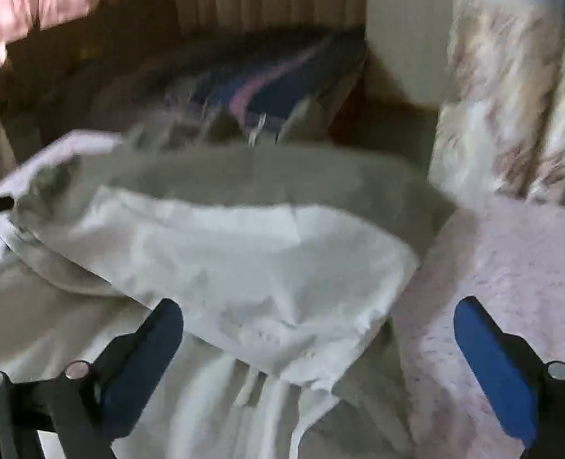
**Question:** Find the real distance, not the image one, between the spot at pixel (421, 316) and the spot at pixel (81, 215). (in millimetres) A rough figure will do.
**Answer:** around 335 millimetres

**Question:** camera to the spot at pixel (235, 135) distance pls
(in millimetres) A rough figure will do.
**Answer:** around 440 millimetres

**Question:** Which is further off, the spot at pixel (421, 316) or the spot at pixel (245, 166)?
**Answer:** the spot at pixel (245, 166)

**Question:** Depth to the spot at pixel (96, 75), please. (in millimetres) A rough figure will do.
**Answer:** around 1929 millimetres

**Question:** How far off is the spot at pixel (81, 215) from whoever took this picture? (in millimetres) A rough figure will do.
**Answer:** around 309 millimetres

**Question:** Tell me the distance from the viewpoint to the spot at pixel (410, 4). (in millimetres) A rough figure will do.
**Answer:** around 1819 millimetres

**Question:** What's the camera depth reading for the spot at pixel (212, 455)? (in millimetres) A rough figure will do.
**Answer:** around 168 millimetres

